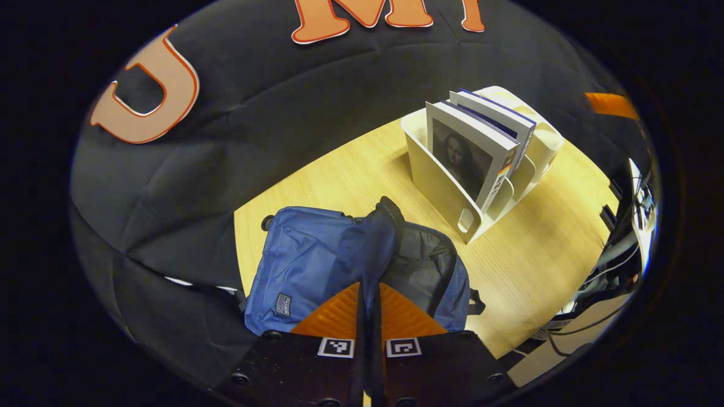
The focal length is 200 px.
Looking through the camera, the spot at pixel (446, 296) is about 29 centimeters away.
Judging by eye, the spot at pixel (492, 329) is 25 centimeters from the camera.
distance from the spot at pixel (492, 329) to the spot at pixel (348, 248) is roughly 36 centimeters
In this photo, of the spot at pixel (348, 248) and the spot at pixel (231, 228), the more distant one is the spot at pixel (231, 228).
